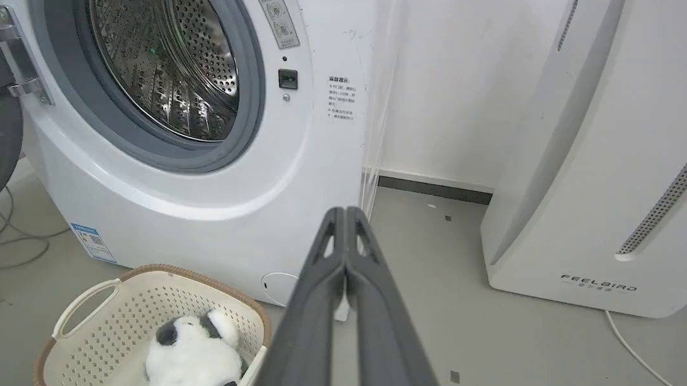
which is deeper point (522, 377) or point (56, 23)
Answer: Point (522, 377)
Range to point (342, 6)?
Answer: 29.4 cm
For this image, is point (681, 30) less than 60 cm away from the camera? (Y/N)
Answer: Y
